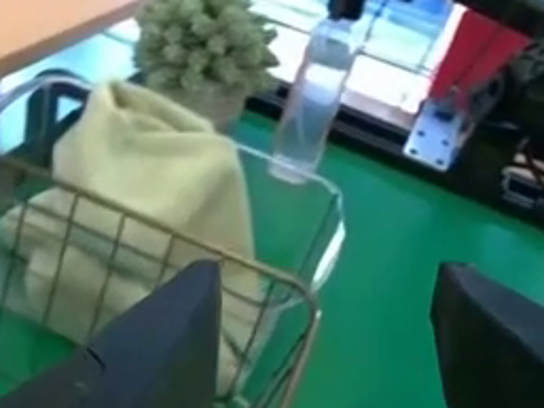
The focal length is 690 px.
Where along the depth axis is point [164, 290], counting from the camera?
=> 9.3 cm.
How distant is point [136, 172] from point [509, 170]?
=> 49.8 cm.
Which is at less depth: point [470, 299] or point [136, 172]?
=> Point [470, 299].
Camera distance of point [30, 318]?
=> 43.9 cm.
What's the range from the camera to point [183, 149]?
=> 44.4 cm.
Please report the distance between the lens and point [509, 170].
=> 77.7 cm.
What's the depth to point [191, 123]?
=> 47.3 cm.
